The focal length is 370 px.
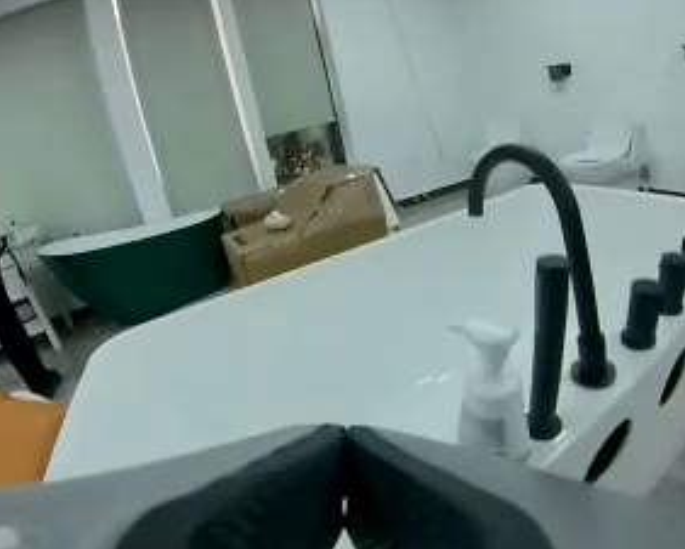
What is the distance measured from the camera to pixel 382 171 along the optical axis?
130.66 inches

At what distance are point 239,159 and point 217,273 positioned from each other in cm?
105.2

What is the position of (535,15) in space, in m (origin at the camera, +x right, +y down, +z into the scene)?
(1.640, -2.170, 2.461)

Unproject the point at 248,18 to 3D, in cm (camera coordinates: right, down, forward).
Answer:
(-79.1, -212.3, 260.5)

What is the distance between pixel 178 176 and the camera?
9.133 feet

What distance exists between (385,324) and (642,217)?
79.9 cm

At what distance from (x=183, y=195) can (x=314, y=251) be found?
172.2 cm

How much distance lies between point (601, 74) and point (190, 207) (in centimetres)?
345.9

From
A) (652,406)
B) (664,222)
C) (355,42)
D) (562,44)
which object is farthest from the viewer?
(355,42)

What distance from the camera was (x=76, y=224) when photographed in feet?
8.326

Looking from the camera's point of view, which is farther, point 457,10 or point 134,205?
point 457,10

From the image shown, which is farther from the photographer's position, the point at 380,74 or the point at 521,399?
the point at 380,74

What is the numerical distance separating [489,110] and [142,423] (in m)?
3.858

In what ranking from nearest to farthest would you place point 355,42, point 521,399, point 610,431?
1. point 521,399
2. point 610,431
3. point 355,42

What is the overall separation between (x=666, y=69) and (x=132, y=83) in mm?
3891

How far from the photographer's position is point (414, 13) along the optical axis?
296.5 cm

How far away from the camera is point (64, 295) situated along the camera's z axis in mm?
2446

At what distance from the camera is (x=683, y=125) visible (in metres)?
1.835

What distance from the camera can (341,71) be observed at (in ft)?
9.573

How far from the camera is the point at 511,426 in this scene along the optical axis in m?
0.265

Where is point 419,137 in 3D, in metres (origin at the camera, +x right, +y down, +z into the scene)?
(0.738, -1.319, 3.345)

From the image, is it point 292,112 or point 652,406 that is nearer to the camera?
point 652,406

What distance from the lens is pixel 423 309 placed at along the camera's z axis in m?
1.039
